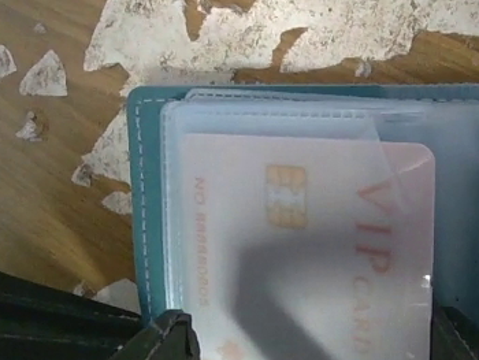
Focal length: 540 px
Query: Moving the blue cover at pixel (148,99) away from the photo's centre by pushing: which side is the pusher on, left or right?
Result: Right
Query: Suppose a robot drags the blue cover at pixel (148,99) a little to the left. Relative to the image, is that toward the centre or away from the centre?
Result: Away from the centre
